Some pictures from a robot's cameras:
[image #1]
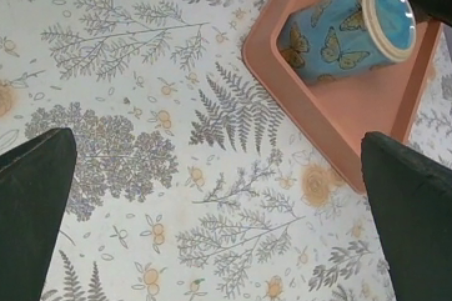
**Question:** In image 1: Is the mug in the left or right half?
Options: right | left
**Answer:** right

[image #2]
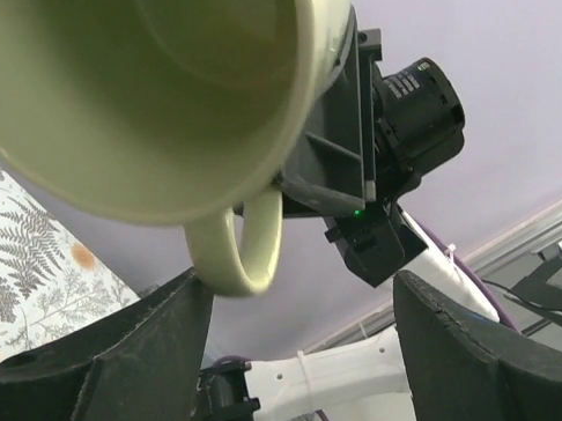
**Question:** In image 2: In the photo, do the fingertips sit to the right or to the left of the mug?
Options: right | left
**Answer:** right

